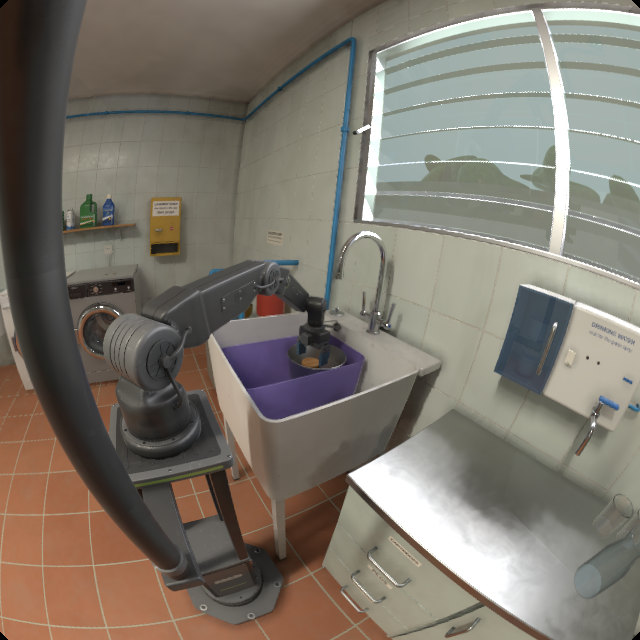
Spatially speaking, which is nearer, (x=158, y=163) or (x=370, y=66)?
(x=370, y=66)

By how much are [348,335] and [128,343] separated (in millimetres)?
813

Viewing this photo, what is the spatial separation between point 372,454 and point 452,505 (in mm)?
383

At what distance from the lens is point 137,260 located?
6.724ft

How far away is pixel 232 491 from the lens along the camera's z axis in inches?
43.46

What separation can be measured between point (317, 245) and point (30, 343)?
1.332 meters

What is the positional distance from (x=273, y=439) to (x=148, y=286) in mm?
2348

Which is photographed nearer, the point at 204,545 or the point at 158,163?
the point at 204,545

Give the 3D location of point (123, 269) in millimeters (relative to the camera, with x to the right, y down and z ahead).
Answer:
(-1605, -412, 1765)

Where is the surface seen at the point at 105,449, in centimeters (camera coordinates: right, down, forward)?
(-11.8, 7.1, 10.3)

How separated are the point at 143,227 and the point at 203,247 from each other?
635 millimetres

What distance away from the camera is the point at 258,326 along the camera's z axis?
3.336ft

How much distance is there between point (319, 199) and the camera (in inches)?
50.10

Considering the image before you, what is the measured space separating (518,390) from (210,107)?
3.032 meters

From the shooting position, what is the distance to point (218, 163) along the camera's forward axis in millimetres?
2153

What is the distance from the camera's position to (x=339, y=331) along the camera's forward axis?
1.044m

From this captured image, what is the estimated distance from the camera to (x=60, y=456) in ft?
2.979

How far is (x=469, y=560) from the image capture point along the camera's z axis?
0.301m

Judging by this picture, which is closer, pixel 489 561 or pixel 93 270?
pixel 489 561

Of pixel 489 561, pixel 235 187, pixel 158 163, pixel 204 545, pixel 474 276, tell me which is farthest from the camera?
pixel 235 187

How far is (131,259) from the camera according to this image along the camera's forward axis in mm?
2012

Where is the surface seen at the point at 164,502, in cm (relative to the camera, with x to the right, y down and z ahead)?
(-20.2, 23.7, 25.2)

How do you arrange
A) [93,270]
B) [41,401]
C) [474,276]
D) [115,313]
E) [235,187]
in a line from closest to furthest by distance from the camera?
[41,401] → [474,276] → [115,313] → [93,270] → [235,187]
